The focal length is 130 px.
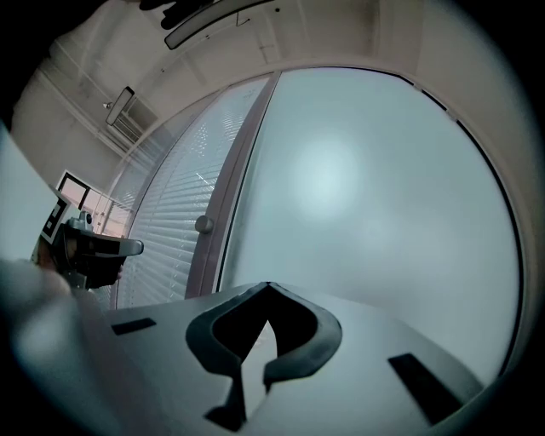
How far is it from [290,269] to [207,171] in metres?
0.302

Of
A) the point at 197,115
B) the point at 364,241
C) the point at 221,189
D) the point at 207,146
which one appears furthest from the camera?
the point at 197,115

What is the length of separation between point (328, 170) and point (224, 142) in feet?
0.986

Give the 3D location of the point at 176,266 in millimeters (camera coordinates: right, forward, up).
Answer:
(-198, 225, -100)

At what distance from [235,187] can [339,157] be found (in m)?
0.231

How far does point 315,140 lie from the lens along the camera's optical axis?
278 mm

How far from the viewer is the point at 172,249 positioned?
0.245 metres

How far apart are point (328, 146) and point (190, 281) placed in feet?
1.290

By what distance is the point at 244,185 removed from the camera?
257mm

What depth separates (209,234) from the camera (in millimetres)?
210

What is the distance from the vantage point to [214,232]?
0.209m

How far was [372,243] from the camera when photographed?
17.4 centimetres

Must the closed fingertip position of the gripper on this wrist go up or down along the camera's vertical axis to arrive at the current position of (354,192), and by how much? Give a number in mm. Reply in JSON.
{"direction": "up", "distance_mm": 103}

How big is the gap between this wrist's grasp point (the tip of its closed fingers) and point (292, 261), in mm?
97

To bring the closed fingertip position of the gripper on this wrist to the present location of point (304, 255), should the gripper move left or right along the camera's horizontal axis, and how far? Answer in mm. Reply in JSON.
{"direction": "right", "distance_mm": 59}

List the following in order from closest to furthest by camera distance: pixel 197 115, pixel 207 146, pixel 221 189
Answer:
pixel 221 189 → pixel 207 146 → pixel 197 115

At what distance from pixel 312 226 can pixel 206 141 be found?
0.438m

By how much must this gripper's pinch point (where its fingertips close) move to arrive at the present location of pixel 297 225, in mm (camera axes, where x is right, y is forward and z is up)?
(51, 107, 43)

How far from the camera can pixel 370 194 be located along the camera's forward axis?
20.3cm

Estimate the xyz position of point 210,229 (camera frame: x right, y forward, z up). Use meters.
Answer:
(-0.105, 0.211, -0.018)

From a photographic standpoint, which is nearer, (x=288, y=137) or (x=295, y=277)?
(x=295, y=277)

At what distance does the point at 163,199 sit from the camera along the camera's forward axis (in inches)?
12.78

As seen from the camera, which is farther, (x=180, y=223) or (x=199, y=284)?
(x=180, y=223)

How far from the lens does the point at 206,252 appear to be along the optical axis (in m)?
0.199

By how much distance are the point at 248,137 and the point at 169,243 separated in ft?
1.074

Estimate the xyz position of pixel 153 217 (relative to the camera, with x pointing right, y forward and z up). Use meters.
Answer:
(-0.358, 0.312, 0.005)
